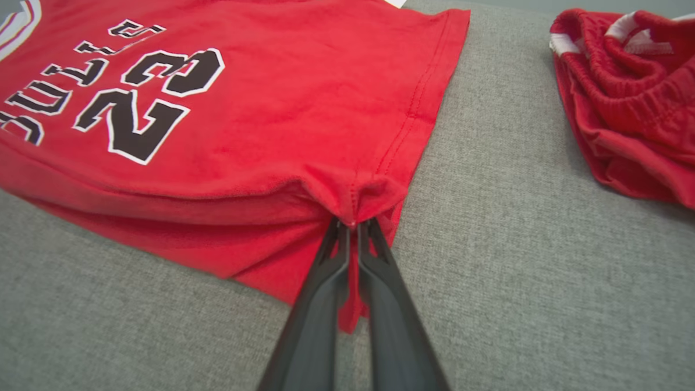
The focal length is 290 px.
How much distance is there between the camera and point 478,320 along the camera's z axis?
10.9 cm

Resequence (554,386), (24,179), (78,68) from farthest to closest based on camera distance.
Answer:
(78,68)
(24,179)
(554,386)

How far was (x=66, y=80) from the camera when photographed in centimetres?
18.4

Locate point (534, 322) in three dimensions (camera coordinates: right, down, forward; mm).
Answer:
(71, 48, 108)

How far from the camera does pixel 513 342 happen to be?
105 mm

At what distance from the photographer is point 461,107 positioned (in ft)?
0.55

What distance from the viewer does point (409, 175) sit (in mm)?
137

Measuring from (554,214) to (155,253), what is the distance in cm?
18.1

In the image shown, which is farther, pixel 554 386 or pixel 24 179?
pixel 24 179

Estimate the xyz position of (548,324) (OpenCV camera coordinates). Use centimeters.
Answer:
(7.6, 4.9, 10.8)

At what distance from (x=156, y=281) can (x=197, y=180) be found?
0.05m

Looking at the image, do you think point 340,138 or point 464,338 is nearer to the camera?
point 464,338

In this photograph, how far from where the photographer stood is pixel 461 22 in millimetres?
207

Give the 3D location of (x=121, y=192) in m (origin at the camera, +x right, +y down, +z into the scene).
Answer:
(-0.104, -0.002, 0.128)

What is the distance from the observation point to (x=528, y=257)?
0.12 metres

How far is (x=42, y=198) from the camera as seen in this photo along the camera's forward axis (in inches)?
5.39

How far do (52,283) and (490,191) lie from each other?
0.21 m

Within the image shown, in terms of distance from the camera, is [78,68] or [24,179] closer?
[24,179]

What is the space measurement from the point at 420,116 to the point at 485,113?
0.132 feet

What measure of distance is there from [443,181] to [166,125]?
0.15 meters

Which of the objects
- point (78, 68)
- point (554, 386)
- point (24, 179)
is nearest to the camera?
point (554, 386)

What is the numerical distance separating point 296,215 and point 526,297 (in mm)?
98

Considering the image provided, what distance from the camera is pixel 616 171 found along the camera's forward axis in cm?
13.4
